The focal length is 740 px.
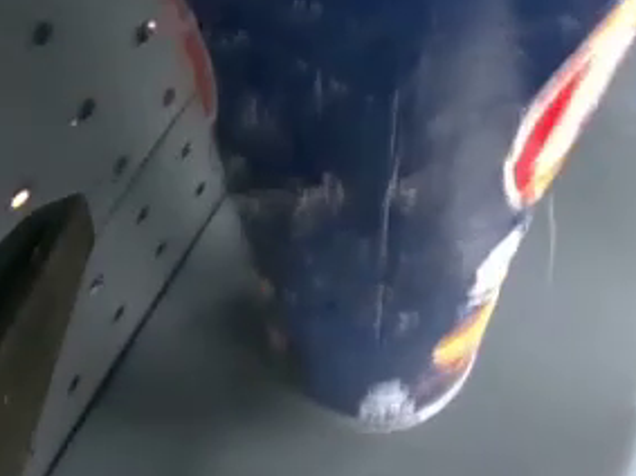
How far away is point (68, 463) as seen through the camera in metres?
0.216

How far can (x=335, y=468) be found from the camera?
0.216 m

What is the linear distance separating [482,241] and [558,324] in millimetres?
130

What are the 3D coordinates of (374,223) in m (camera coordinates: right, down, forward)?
(0.009, -0.002, 0.122)

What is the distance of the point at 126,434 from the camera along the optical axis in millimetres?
220

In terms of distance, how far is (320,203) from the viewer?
0.396ft

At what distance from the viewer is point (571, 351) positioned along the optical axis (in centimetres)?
23.9

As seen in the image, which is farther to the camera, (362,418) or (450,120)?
(362,418)

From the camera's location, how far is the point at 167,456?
216 mm

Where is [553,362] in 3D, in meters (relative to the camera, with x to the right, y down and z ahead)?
(0.076, 0.040, 0.237)

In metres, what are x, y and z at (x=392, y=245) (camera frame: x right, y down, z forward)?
(0.013, 0.002, 0.126)

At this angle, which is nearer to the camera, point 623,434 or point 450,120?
point 450,120

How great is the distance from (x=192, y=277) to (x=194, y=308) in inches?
0.47

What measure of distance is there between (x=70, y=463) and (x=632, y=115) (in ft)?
0.783

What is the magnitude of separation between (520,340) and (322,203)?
0.143m

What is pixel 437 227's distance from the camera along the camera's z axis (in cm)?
12.1

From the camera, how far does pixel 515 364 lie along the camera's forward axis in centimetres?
23.6

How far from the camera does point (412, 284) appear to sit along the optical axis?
0.138m

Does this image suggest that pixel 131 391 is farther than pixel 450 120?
Yes

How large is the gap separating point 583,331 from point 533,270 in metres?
0.026

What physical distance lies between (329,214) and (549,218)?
0.165 meters
